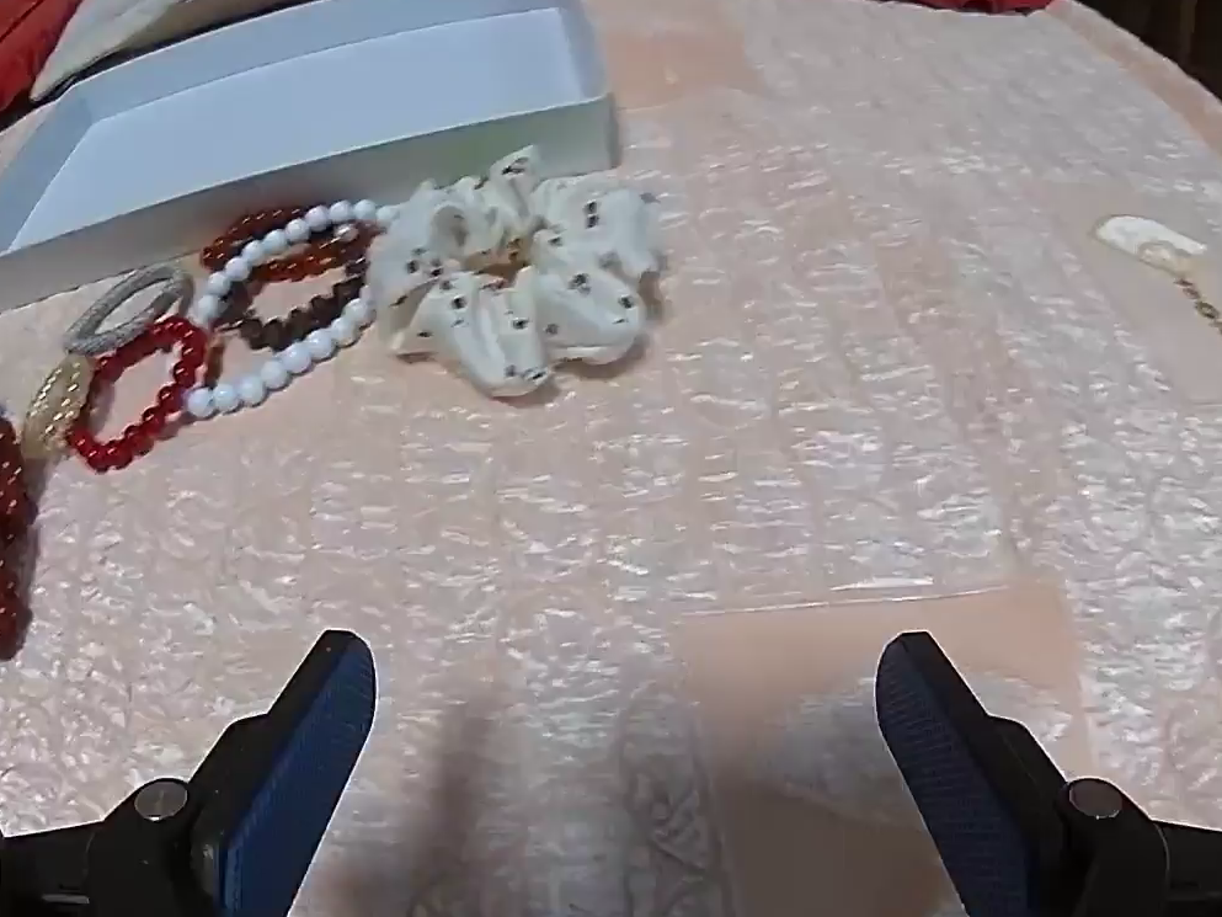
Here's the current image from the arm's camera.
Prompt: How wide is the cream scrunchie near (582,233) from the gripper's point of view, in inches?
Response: 3.5

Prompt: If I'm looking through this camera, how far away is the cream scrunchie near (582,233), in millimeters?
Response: 220

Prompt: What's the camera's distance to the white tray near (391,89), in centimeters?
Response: 35.6

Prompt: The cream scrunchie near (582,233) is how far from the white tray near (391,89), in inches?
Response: 8.4

